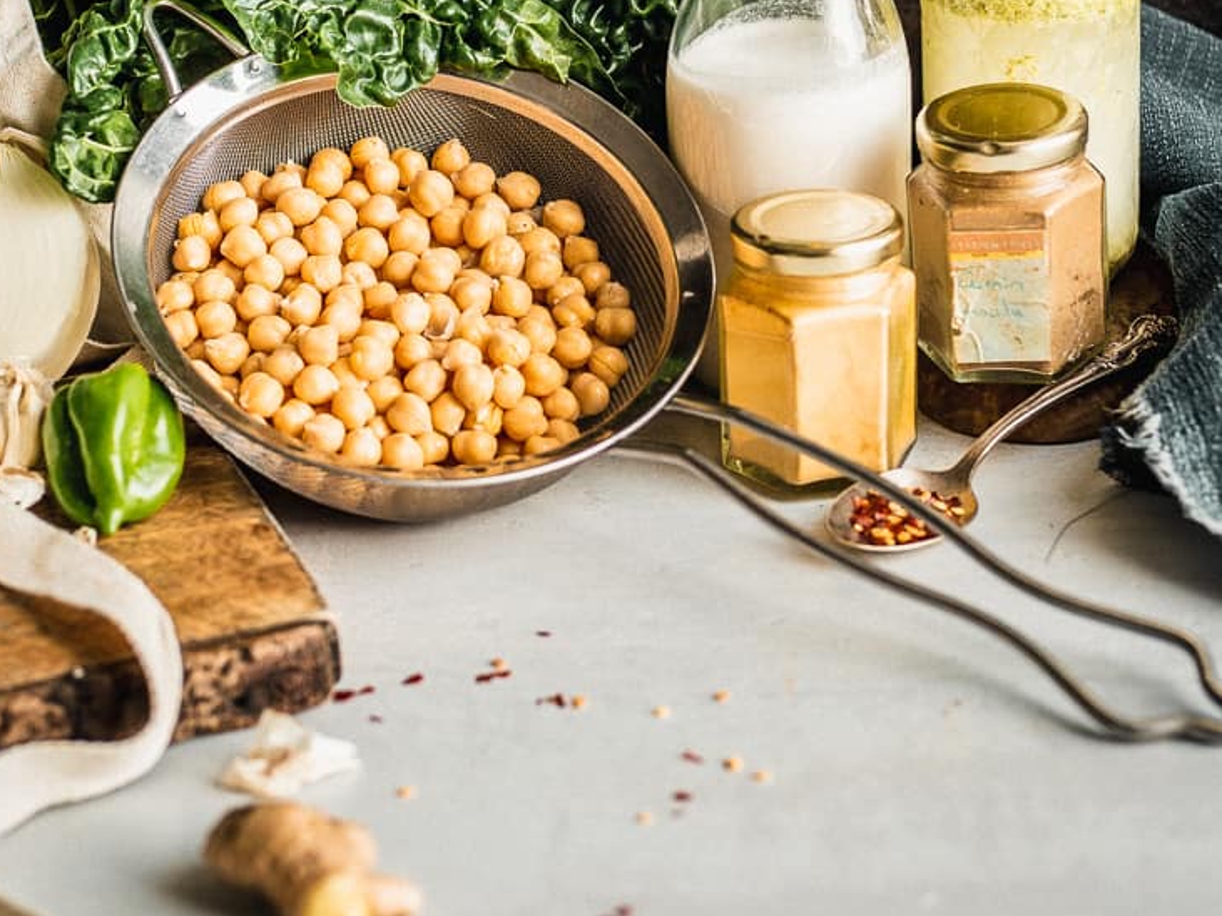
The estimated depth of the pile of chickpeas from the camera is 84.8 cm.
The estimated depth of the silver spoon at pixel 965,468 from the camera is 83.0 cm.
Going straight from the pile of chickpeas at pixel 400,308 to the perforated metal strainer at pixel 422,121 covers 7.5 cm.
The range from the camera to the perforated metal strainer is 89.4 cm.
The camera sees the small glass jar at pixel 788,34 at a depth of 86.7 cm.
Point 868,161 and point 993,794 differ in depth, and the closer of them is point 993,794.
